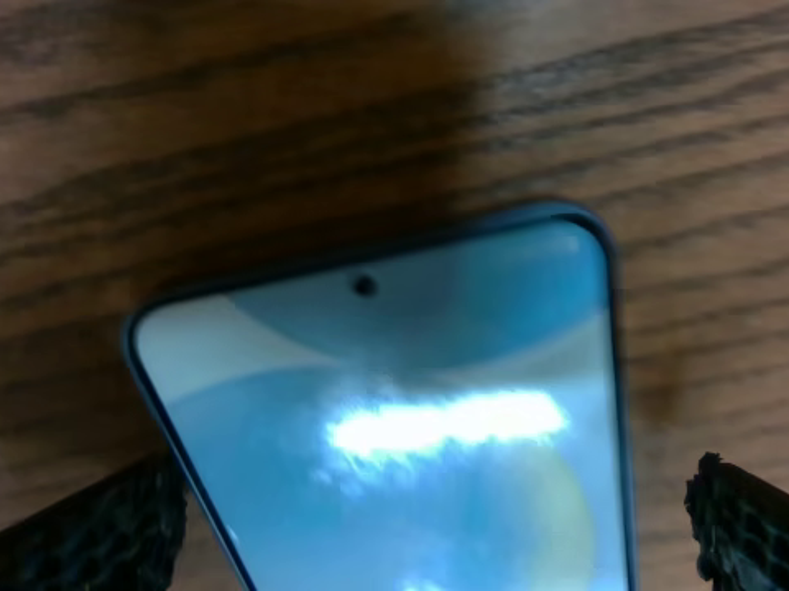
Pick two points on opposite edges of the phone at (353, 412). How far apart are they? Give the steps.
Real span ~ 7.9 cm
Edges: (162, 427), (623, 393)
Span in the image = sqrt((623 - 162)**2 + (427 - 393)**2) = 462 px
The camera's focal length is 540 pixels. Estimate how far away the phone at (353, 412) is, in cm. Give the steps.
Depth = focal length * real span / span in the image = 540 * 7.9 / 462 = 9.2 cm
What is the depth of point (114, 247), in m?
0.082
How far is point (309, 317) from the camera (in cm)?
8.3
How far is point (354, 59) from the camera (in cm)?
7.5
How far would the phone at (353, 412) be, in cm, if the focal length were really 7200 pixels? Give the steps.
Depth = focal length * real span / span in the image = 7200 * 7.9 / 462 = 123.1 cm
